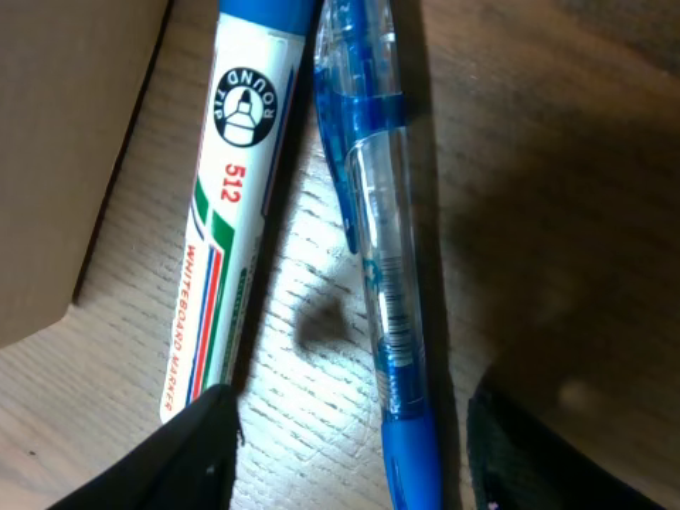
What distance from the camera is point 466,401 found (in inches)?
3.66

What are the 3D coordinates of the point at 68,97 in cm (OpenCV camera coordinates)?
(-5.1, -3.0, 8.7)

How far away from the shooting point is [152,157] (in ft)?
0.338

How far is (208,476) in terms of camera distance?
0.079 meters

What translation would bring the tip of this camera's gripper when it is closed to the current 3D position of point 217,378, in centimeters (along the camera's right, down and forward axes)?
(-2.9, -0.7, 0.6)

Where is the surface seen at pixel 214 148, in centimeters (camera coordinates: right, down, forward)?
(-2.1, -1.8, 7.7)

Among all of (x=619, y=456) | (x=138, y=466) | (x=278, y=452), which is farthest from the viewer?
(x=278, y=452)

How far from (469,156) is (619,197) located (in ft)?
0.080

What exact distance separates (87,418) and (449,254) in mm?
128

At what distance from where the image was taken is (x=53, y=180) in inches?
3.76

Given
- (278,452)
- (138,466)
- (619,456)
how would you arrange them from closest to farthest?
(138,466) < (619,456) < (278,452)

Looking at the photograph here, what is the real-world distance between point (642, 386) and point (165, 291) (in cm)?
10.4

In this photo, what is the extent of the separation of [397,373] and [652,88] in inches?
2.40

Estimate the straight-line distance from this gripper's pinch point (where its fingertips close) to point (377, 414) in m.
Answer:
0.011

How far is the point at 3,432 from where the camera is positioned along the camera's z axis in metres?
0.168

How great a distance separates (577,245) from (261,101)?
0.057 metres

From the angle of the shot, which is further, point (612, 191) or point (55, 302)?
point (55, 302)

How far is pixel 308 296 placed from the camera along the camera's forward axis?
0.099 m

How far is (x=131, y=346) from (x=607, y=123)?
0.400ft

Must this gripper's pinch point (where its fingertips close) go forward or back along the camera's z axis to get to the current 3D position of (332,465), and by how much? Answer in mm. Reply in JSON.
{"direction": "forward", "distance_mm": 19}

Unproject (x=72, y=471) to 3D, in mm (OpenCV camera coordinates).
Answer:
(-92, 75, 160)

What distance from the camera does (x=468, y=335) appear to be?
0.291 feet

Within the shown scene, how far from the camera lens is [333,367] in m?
0.103

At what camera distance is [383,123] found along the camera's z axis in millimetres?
71

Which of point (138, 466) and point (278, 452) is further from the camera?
point (278, 452)

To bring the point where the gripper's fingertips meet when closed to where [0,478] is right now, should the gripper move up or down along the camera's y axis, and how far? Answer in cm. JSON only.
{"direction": "down", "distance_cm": 5.3}

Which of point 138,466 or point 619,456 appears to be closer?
point 138,466
